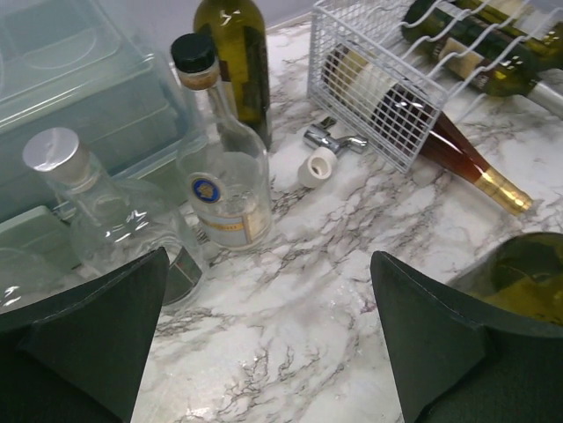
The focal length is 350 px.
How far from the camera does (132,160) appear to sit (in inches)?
14.09

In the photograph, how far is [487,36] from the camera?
1.635ft

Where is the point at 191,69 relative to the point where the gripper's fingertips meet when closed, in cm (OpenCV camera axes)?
(-5.4, -11.4, 7.5)

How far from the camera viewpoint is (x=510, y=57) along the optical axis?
1.611 ft

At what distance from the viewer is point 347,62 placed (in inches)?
18.36

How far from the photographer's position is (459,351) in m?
0.075

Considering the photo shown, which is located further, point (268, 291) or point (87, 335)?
point (268, 291)

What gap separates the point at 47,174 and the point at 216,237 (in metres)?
0.207

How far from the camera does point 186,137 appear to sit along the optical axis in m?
0.290

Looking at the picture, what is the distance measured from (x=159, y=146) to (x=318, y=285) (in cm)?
23.7

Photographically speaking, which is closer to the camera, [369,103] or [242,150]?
[242,150]

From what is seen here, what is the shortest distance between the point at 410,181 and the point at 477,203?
9.1 centimetres

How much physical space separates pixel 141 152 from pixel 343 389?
1.065ft

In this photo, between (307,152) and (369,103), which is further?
(307,152)

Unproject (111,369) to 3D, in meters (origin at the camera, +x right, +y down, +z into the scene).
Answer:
(-0.052, 0.046, 0.101)

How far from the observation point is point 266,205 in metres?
0.379

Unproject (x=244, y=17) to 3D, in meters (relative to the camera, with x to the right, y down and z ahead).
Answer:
(-0.039, -0.189, 0.327)

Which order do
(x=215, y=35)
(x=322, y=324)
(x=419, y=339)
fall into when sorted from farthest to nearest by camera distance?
1. (x=322, y=324)
2. (x=215, y=35)
3. (x=419, y=339)

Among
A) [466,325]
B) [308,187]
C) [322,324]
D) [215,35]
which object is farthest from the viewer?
[308,187]

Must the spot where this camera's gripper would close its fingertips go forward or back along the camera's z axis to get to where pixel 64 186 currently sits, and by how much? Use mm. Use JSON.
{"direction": "forward", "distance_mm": 65}

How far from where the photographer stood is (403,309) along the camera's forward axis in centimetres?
11.0

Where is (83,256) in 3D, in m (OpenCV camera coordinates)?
(-0.164, 0.033, 0.279)

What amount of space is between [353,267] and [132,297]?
33.3cm

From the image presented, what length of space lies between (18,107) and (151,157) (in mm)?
116

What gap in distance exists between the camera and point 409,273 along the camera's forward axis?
0.372 ft

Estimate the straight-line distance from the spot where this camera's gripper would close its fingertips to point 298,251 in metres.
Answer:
0.282

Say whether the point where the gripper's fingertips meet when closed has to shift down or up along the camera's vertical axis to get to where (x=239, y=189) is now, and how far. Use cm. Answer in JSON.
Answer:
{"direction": "up", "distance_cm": 4.2}
